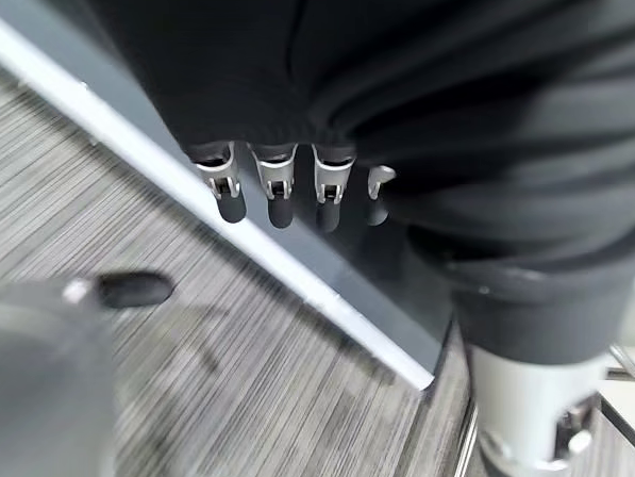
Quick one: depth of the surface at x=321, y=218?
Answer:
188 millimeters
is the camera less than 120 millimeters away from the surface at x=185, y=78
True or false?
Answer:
true
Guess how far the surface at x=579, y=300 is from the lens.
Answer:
59 millimeters
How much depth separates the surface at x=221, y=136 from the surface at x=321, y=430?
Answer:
513 millimeters
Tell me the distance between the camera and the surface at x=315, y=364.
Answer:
636 millimeters
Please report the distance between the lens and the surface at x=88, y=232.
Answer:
528 millimeters
